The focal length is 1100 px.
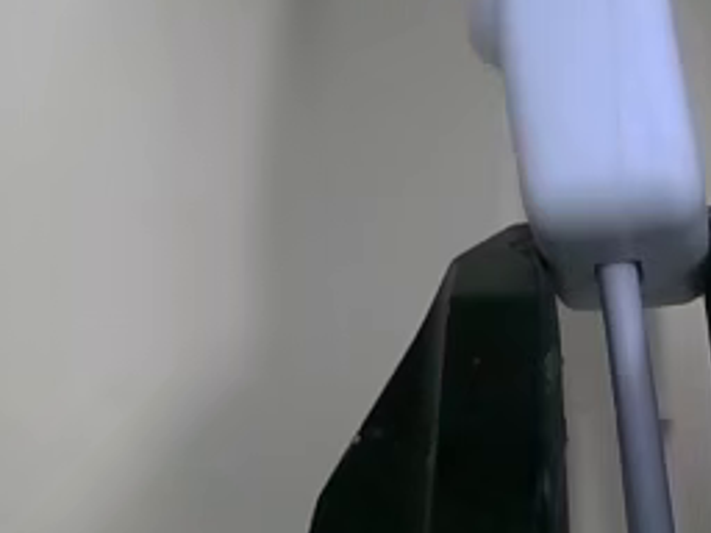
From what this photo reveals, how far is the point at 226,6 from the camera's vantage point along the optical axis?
15.9cm

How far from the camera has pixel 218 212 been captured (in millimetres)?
149

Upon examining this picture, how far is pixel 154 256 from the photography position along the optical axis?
0.15m

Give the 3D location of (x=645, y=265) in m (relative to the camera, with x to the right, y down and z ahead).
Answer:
(0.023, 0.000, 0.085)

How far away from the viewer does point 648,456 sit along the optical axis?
83 millimetres

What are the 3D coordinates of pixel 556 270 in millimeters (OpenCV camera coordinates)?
(16, 0, 87)

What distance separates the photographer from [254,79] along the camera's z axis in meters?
0.15

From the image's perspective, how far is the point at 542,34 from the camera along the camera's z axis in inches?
3.39

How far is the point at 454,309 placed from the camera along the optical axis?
80mm

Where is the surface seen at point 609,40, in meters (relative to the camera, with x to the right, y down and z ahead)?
(0.020, -0.018, 0.084)

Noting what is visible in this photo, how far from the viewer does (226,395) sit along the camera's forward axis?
0.465 ft

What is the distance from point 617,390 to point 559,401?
0.56 inches

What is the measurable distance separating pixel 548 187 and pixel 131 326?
0.249ft

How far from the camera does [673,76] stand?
8.3 centimetres

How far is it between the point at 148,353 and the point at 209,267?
0.01 meters
